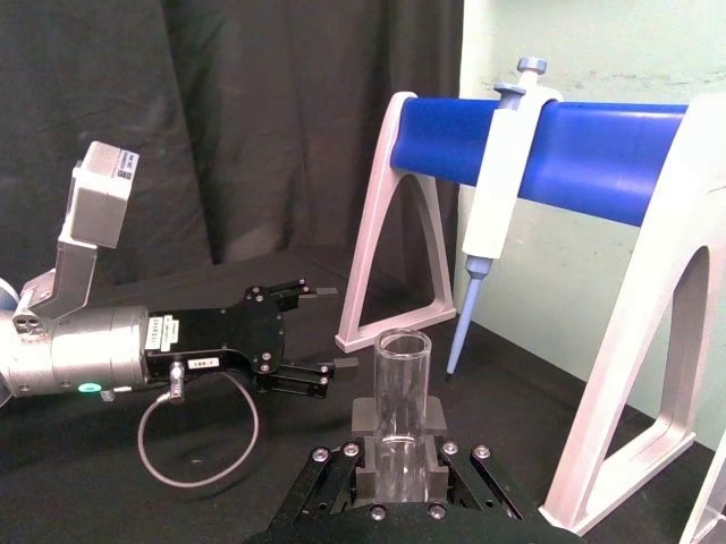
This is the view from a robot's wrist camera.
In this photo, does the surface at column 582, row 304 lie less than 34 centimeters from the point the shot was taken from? No
